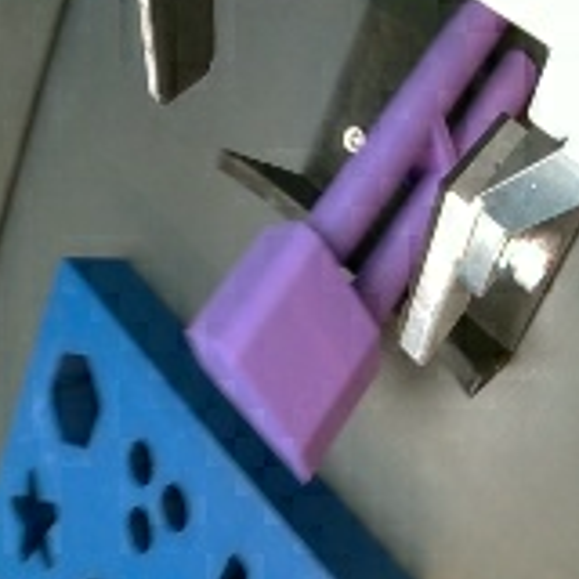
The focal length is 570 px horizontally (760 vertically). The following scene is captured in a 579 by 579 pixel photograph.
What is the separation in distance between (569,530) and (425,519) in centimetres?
6.0

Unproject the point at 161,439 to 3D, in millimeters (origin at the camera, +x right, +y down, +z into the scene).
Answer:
(-65, 57, 282)

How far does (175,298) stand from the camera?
1.114ft

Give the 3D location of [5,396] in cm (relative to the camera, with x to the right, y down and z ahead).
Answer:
(-21.9, 6.2, 42.1)

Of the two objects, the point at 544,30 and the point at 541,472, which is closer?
the point at 544,30

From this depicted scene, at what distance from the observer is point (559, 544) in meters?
0.24

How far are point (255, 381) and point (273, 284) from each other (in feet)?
0.07

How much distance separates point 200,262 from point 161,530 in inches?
4.51

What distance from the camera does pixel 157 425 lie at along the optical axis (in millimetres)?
283

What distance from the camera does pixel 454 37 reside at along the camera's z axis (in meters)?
0.21

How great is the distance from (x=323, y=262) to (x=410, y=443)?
0.12 metres

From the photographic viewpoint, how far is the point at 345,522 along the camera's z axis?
0.907ft

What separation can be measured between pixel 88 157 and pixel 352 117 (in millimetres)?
192

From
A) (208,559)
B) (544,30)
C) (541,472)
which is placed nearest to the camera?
(544,30)

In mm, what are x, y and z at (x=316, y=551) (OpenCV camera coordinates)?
(12, 86, 247)

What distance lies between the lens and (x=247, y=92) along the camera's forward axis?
12.37 inches

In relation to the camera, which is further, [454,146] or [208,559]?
[208,559]

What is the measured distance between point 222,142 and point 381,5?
0.342ft

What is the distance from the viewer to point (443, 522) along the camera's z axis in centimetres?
26.6

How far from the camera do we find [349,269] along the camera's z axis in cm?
22.7

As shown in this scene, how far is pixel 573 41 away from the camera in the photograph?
0.225 feet

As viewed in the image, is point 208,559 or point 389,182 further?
point 208,559

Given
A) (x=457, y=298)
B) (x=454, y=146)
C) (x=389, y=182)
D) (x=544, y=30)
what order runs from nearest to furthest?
(x=544, y=30), (x=457, y=298), (x=389, y=182), (x=454, y=146)
